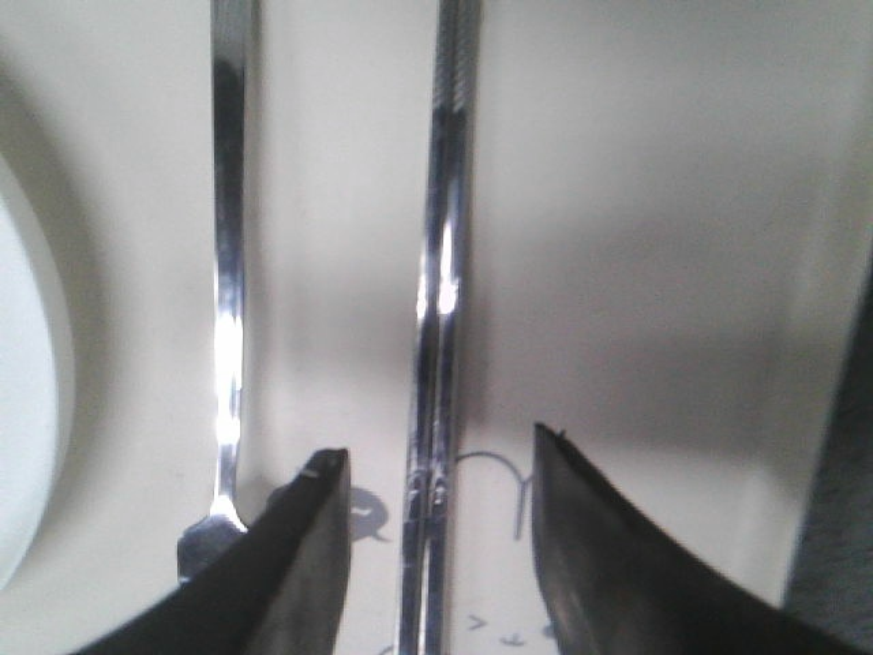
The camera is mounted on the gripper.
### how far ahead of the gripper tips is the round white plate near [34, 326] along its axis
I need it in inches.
2.0 inches

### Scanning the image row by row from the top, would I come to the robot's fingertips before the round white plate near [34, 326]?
no

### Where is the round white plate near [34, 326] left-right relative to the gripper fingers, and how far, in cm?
left by 9.8 centimeters

